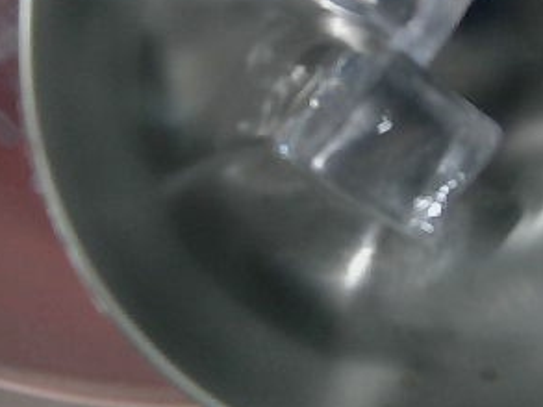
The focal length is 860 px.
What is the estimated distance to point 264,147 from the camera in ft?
0.348

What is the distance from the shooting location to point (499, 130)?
0.105 meters

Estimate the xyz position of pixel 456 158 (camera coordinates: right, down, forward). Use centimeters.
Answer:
(2.3, -0.6, 10.4)

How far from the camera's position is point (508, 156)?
0.342 feet

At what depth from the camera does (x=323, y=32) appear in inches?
4.12

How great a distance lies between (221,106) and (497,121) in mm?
35

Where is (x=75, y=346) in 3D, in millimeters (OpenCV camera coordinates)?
(-30, 22, 140)

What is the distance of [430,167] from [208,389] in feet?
0.120

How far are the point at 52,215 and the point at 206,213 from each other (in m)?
0.017

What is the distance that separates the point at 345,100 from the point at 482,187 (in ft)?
0.066

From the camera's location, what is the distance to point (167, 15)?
10.2cm

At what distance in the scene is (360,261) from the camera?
0.103 meters

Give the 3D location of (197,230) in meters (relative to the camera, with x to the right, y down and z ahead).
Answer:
(-0.008, 0.003, 0.101)

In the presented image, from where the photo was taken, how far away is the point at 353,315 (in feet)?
0.327

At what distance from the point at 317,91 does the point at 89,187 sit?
2.9 cm

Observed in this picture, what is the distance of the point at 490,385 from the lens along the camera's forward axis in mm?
94

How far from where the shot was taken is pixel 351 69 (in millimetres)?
104

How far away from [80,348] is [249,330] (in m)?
0.051
